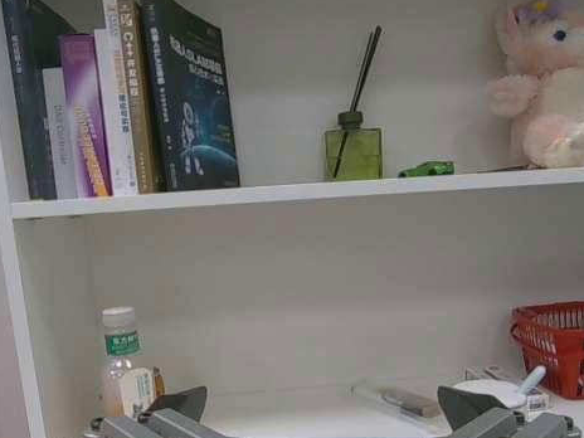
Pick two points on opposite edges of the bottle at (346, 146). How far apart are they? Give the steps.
Real span: about 8.8 cm
Endpoints: (326, 147), (382, 145)
Apparent span = sqrt((382 - 326)^2 + (147 - 145)^2) = 56 px
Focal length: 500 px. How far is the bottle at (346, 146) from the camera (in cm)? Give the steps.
Distance = focal length * real span / apparent span = 500 * 8.8 / 56 = 78.6 cm
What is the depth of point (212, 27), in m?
0.747
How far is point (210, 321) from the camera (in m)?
0.852
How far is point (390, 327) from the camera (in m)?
0.877
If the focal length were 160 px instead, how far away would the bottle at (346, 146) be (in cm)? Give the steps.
Distance = focal length * real span / apparent span = 160 * 8.8 / 56 = 25.1 cm
